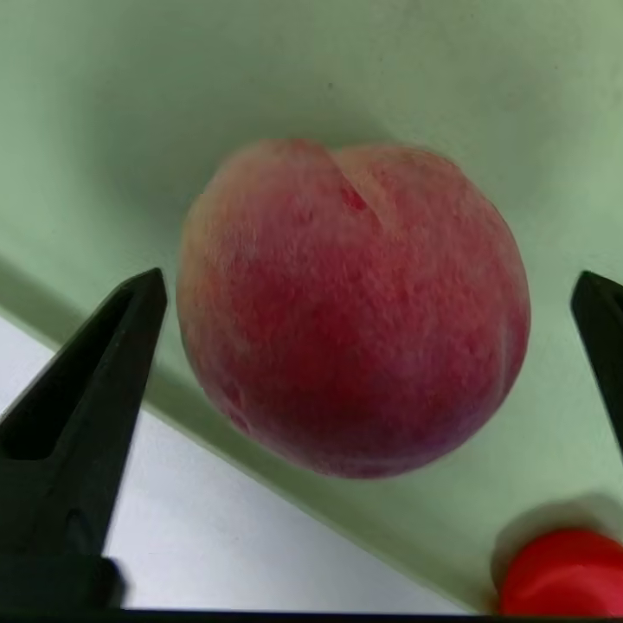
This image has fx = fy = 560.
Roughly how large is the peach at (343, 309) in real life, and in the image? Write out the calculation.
Real size ≈ 6.2 cm
Edges: (177, 301), (529, 319)
Size in the image = √((529 − 177)² + (319 − 301)²) = 352 px
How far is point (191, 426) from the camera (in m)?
0.17
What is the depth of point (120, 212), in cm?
14.7
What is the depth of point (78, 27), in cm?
13.1
